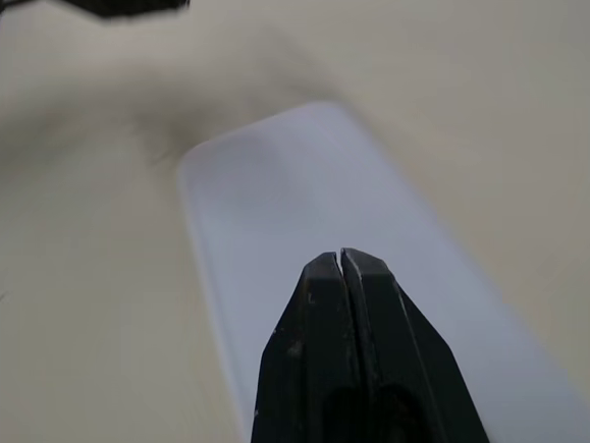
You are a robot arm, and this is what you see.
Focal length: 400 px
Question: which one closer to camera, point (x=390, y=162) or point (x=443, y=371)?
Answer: Point (x=443, y=371).

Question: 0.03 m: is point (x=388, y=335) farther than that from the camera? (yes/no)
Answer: Yes.

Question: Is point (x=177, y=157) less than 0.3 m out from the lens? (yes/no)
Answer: Yes.

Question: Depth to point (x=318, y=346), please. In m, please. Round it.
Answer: About 0.06 m.

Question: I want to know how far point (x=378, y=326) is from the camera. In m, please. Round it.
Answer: About 0.07 m.

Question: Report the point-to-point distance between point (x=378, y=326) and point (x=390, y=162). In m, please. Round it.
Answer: About 0.14 m.

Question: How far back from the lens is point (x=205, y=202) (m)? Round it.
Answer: About 0.20 m.

